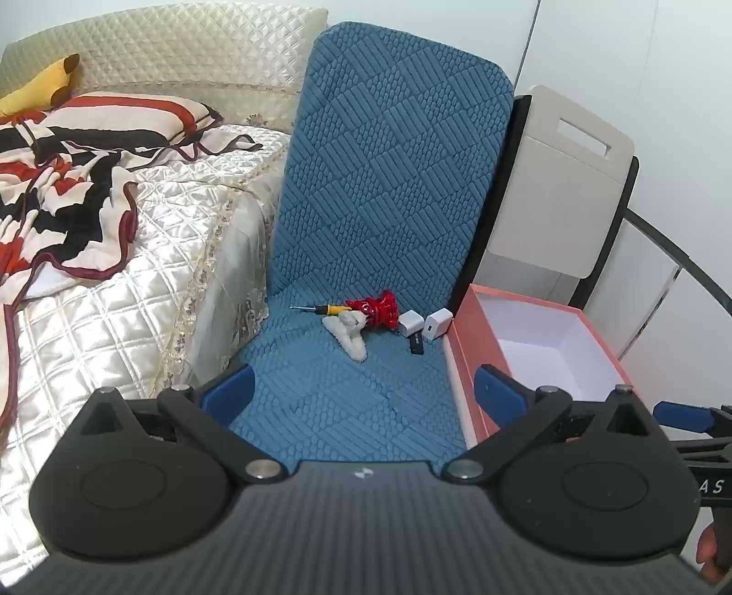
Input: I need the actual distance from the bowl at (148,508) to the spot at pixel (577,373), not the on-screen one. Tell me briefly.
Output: This image doesn't seem to have a bowl in it.
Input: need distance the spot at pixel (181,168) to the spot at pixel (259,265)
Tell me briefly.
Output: That's roughly 12.6 in.
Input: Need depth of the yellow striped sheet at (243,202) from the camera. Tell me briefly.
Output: I don't see the yellow striped sheet anywhere in the frame.
